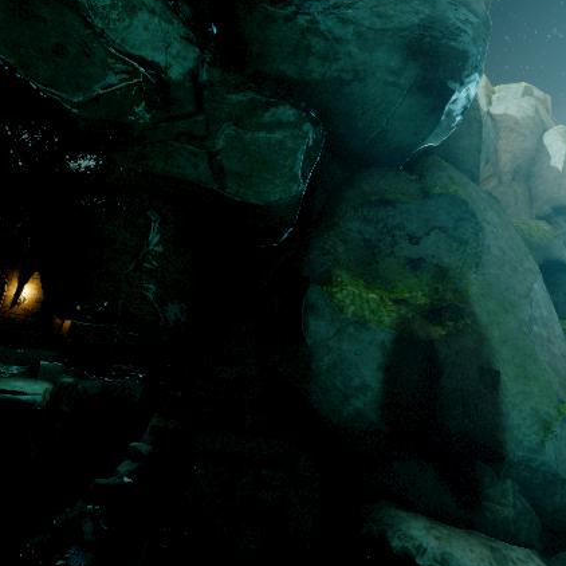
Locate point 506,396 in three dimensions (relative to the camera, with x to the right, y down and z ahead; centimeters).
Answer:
(265, 131, 549)

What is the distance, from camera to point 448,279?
6824mm

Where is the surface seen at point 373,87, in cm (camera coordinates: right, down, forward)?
(137, -299, 634)

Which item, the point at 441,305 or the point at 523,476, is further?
the point at 441,305

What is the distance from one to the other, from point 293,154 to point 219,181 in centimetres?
128

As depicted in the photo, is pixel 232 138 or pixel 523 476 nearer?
pixel 523 476

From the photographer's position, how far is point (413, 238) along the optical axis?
7.41 meters

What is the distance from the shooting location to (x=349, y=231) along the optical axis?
7.28 metres

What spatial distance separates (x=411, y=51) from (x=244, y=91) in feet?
8.23

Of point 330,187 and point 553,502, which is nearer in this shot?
point 553,502

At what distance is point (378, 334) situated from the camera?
571 cm

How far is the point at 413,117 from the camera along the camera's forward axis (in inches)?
269

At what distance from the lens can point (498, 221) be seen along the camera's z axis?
810 cm

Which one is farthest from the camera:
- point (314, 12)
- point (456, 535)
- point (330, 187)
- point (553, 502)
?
point (330, 187)

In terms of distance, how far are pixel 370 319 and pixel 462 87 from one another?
380 centimetres

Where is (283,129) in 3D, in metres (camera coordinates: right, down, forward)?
(0.01, -2.42, 6.51)

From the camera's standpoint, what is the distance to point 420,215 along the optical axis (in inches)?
296

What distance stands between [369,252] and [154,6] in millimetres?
4923

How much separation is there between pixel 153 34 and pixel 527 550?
7.56 m

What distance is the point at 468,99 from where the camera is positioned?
6941 mm

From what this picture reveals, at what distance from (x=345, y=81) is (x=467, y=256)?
3388 mm

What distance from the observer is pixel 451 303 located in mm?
6284

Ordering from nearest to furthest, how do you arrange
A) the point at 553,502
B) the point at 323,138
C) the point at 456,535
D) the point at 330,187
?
the point at 456,535 → the point at 553,502 → the point at 323,138 → the point at 330,187
